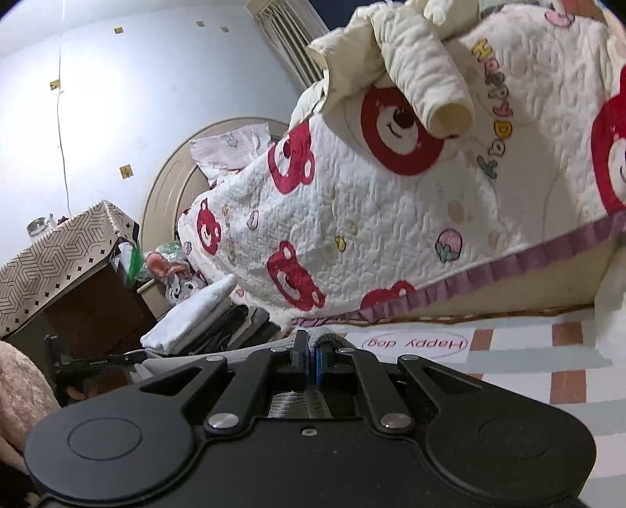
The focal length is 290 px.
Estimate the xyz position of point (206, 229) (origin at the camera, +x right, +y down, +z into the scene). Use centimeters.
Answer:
(-45.1, -18.9, 122.2)

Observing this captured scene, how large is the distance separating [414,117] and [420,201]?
0.17 m

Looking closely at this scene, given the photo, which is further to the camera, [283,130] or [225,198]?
[283,130]

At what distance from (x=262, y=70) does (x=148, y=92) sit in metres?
1.16

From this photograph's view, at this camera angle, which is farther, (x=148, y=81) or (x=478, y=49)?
(x=148, y=81)

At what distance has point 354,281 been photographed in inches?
30.98

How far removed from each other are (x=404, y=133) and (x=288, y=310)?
737 mm

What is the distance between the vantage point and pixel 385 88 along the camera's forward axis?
1.630 ft

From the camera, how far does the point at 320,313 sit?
951mm

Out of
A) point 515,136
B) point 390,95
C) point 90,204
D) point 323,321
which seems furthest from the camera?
point 90,204

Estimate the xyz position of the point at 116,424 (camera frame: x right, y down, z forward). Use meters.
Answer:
(-0.042, 0.033, 0.046)

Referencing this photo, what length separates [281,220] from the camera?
0.86 meters

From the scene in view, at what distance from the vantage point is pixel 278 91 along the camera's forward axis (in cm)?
232.4

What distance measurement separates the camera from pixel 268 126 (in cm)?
200.4

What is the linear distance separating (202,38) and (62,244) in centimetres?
228.5

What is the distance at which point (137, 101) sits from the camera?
1499 mm

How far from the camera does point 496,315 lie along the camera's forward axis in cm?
56.2

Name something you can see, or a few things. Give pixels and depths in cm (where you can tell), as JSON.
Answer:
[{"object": "glass jar", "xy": [37, 228]}, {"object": "bed sheet", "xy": [520, 363], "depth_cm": 41.2}, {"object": "cabinet", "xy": [66, 273], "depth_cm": 74.2}]
